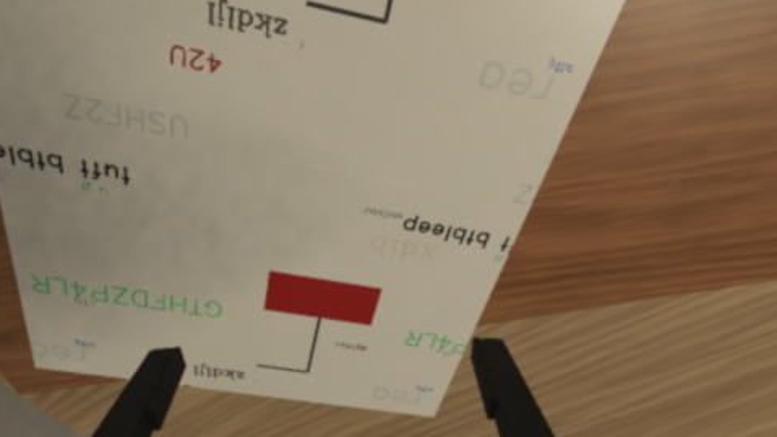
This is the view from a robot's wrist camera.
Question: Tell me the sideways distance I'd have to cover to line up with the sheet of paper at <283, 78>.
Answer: left 0.7 inches

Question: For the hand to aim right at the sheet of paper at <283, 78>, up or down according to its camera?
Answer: up

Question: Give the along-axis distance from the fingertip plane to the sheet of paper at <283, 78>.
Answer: approximately 3.3 inches

